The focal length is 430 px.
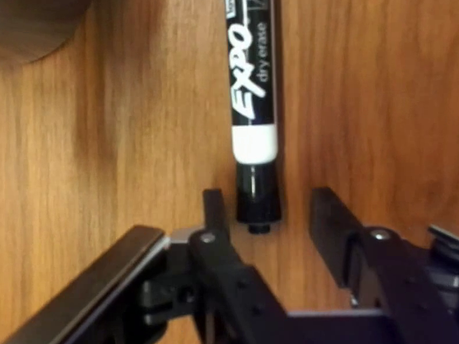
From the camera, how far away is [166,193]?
0.593 feet

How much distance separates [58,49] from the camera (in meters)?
0.174

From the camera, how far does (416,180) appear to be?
0.560 ft

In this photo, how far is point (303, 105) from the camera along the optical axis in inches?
6.65

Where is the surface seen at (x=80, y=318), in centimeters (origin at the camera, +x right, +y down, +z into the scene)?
(-3.2, 3.1, 8.9)

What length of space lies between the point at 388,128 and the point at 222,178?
6.7 centimetres

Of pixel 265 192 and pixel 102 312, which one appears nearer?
pixel 102 312

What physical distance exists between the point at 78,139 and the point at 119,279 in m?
0.095

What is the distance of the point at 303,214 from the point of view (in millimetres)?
177

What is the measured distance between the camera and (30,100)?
17.9 centimetres

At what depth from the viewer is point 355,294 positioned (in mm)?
137

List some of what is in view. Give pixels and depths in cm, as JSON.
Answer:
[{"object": "marker", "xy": [252, 74], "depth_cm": 15.7}]

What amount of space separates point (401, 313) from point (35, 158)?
156mm

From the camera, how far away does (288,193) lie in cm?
17.6

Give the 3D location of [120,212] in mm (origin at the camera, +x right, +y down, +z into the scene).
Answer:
(-48, 17, 184)

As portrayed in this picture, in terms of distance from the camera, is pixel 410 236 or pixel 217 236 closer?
pixel 217 236

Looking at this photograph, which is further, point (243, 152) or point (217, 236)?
point (243, 152)

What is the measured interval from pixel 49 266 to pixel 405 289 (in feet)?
0.508
